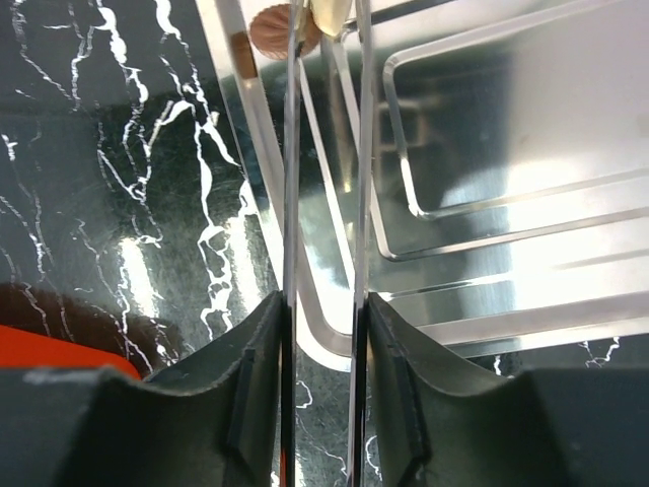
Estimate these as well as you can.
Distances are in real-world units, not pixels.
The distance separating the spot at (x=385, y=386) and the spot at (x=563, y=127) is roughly 18.6 centimeters.
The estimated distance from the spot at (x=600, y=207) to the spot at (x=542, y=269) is 4.4 centimeters.
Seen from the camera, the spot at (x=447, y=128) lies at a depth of 20.9 centimeters.
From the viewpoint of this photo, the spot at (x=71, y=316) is 28.2 centimeters away.
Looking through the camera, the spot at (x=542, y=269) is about 22.4 centimeters away.
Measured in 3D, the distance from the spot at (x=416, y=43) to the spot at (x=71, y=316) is 28.7 centimeters.
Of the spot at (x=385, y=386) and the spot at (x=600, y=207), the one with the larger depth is the spot at (x=600, y=207).
